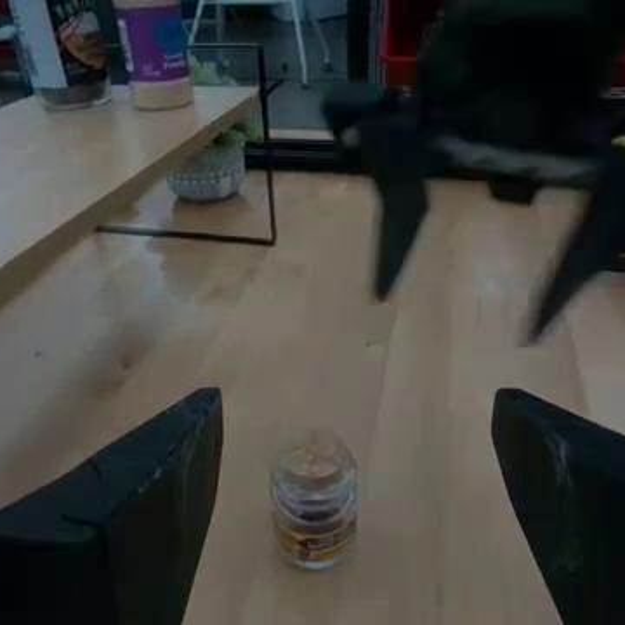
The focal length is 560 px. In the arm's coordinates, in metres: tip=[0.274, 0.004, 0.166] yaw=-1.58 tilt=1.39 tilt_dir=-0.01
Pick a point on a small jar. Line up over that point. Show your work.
Small jar: pixel (315, 466)
Going straight down, the gripper lands: below the picture
Error right in the picture ≈ -0.008 m
Error up in the picture ≈ 0.092 m
Picture right, in the arm's axes = (cos(yaw), sin(yaw)) = (cos(-1.58), sin(-1.58)) = (-0.009, -1.000)
Picture up, in the arm's axes = (-sin(yaw), cos(yaw)) = (1.000, -0.009)
Move = error right × picture right + error up × picture up = -0.008 × (-0.009, -1.000) + 0.092 × (1.000, -0.009) = (0.092, 0.007) m
Target = tip + move = (0.274, 0.004) + (0.092, 0.007) = (0.366, 0.011) m
Distance to move = √(0.092² + 0.007²) = 0.092 m
Already lined up (within 0.02 m)? 0.092 ≥ 0.02, so no
